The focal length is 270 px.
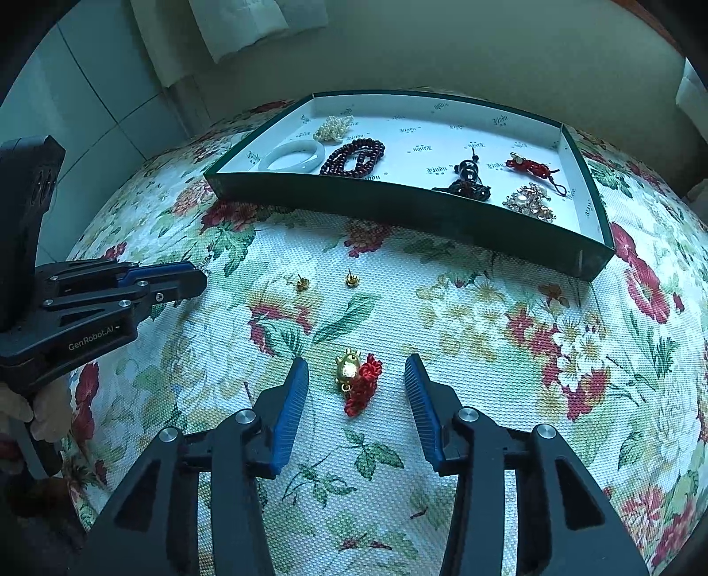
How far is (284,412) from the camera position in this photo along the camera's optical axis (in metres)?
0.080

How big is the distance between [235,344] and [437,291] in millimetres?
124

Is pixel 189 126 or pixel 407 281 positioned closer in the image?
pixel 407 281

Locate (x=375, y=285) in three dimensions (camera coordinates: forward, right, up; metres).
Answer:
(0.159, 0.011, 0.007)

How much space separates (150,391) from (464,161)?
0.973ft

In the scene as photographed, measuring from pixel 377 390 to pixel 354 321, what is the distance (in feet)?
0.132

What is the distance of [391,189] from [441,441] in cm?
13.6

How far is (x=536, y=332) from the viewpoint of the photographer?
0.127m

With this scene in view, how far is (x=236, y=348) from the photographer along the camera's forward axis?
0.491ft

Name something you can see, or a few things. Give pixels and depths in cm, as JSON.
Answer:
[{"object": "gold-and-red knotted charm", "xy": [358, 381], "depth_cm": 11.9}, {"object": "floral tabletop", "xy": [486, 336], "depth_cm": 13.2}]

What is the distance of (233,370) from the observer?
142 millimetres

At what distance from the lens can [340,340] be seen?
0.144 m

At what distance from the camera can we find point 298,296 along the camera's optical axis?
163mm

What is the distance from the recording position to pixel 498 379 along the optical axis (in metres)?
0.119

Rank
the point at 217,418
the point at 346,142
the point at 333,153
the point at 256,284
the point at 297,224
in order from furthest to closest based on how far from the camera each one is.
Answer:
1. the point at 346,142
2. the point at 333,153
3. the point at 297,224
4. the point at 256,284
5. the point at 217,418

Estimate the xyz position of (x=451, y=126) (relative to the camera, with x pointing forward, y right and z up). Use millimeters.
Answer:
(259, 110, 198)

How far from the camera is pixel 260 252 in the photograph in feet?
0.619

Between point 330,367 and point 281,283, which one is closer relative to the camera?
point 330,367
